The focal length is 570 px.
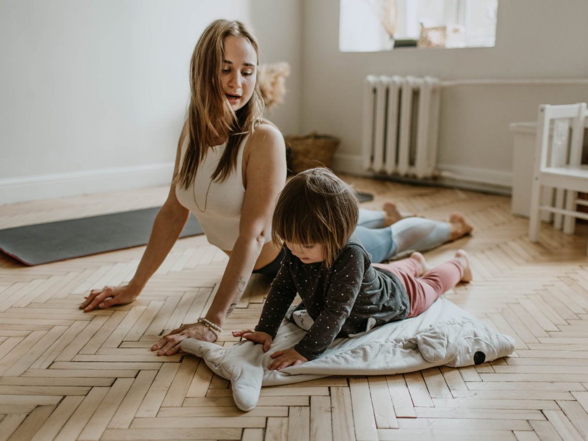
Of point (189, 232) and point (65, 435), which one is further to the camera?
point (189, 232)

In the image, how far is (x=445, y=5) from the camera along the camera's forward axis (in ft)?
13.2

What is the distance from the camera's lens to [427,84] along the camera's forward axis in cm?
370

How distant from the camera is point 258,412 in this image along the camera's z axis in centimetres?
128

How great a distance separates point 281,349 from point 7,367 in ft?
2.34

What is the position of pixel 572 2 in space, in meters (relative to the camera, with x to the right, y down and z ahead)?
(1.51, -1.18, 3.08)

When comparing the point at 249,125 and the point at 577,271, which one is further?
the point at 577,271

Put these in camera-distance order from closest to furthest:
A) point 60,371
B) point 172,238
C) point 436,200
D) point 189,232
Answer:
point 60,371
point 172,238
point 189,232
point 436,200

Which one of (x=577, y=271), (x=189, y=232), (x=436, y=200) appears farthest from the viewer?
(x=436, y=200)

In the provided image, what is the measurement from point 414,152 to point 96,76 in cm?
220

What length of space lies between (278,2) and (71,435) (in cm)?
389

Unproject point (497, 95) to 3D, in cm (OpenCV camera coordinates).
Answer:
(127, -78, 354)

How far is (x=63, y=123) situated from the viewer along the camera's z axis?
357cm

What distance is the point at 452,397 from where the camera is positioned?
1.34 metres

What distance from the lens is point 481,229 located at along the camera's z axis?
2872 mm

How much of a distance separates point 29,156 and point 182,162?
6.87 feet

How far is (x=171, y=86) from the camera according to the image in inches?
158

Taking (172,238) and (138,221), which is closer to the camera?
(172,238)

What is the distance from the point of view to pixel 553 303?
6.30 feet

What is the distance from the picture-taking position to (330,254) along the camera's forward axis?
1.38 m

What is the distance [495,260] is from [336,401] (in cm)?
133

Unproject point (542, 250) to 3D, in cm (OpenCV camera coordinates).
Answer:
(110, 13, 252)

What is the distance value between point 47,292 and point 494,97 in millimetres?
2822
